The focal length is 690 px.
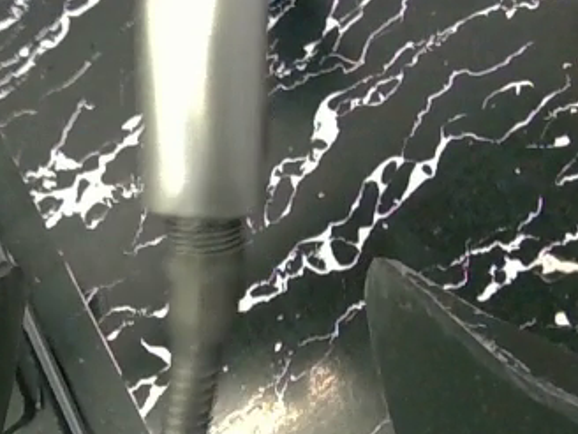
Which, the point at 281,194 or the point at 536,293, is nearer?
the point at 536,293

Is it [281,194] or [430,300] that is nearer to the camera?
[430,300]

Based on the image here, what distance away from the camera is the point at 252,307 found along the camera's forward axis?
1.219ft

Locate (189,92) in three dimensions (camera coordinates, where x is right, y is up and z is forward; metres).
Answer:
(-0.023, 0.028, 0.155)

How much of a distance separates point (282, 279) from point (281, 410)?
0.067 m

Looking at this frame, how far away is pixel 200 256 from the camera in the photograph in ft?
0.556

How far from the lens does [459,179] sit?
0.369m

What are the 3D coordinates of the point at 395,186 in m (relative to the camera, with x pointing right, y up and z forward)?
(0.055, 0.017, 0.376)

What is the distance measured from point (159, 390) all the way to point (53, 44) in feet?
0.884

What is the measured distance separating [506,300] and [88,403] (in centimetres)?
22.4

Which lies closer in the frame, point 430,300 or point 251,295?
point 430,300

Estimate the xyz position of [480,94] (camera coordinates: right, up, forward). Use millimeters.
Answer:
(101, 66, 384)

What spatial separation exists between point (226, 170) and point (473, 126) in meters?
0.245

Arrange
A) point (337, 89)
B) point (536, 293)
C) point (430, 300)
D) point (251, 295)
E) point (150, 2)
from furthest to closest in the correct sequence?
point (337, 89) → point (251, 295) → point (536, 293) → point (150, 2) → point (430, 300)

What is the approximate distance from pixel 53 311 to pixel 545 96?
0.984ft

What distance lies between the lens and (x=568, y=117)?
36.6 centimetres

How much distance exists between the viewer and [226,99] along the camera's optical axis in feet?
0.517

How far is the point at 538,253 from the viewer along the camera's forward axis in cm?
34.5

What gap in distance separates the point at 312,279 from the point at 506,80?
149 mm

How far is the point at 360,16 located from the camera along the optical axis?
0.423 m

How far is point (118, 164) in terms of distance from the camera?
0.429 metres

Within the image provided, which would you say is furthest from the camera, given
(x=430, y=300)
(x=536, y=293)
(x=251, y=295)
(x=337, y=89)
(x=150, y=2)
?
(x=337, y=89)

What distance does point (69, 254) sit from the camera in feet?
1.356
